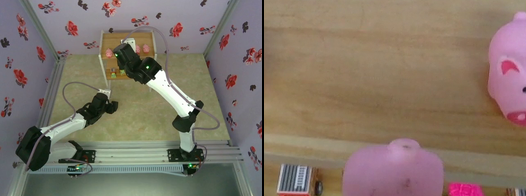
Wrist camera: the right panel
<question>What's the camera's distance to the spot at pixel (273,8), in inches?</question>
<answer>Roughly 7.9 in from the viewpoint.</answer>
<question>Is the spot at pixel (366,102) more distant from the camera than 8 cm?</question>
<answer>yes</answer>
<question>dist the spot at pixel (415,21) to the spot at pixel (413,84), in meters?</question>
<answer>roughly 0.043 m</answer>
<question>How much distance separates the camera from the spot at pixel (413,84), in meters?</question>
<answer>Roughly 0.171 m from the viewpoint.</answer>
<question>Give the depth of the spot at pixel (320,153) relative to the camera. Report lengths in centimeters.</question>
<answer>Maybe 15.3 cm.</answer>
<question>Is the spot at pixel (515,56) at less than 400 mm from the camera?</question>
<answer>yes</answer>
